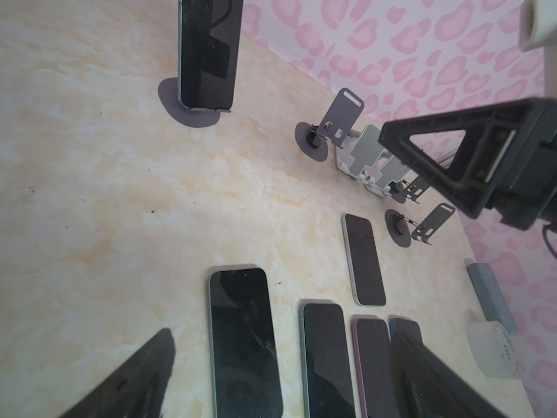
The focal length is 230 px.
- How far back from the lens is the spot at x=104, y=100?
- 11.0 inches
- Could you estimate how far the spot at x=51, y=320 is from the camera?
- 7.3 inches
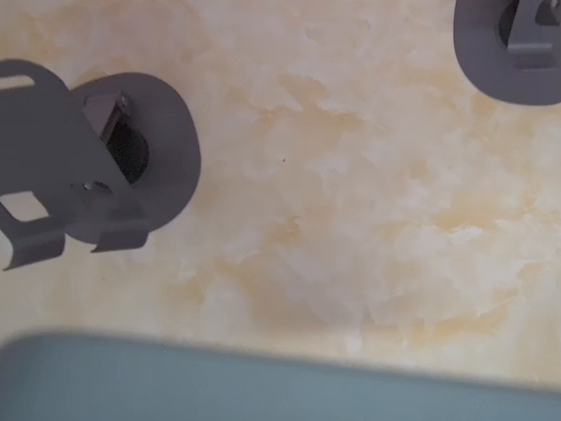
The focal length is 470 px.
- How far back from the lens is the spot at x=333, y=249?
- 9.5 inches
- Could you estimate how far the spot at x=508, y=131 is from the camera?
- 9.2 inches
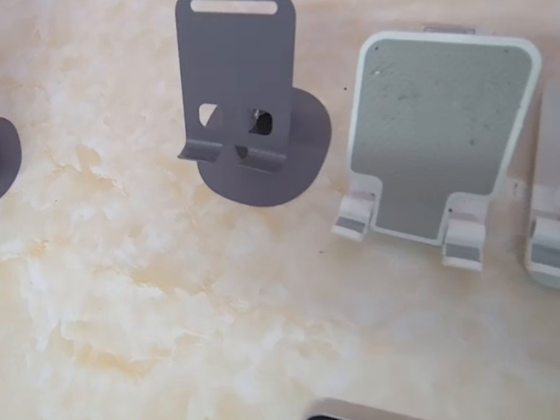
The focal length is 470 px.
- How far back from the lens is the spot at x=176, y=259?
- 11.4 inches
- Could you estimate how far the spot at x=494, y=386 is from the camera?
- 9.8 inches
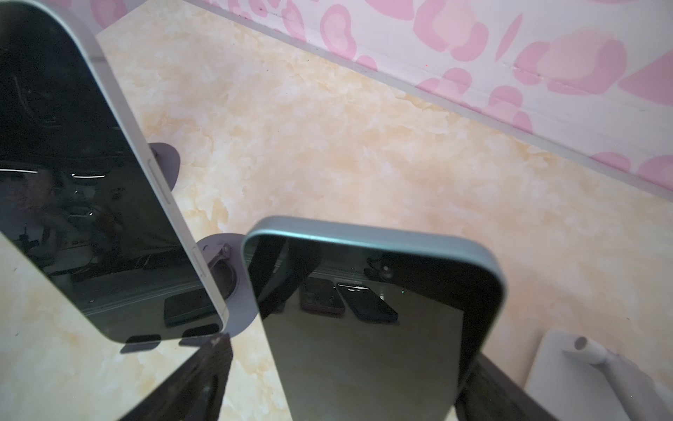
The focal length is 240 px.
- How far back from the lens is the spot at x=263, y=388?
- 6.7 inches
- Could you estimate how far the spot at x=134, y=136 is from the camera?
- 3.3 inches
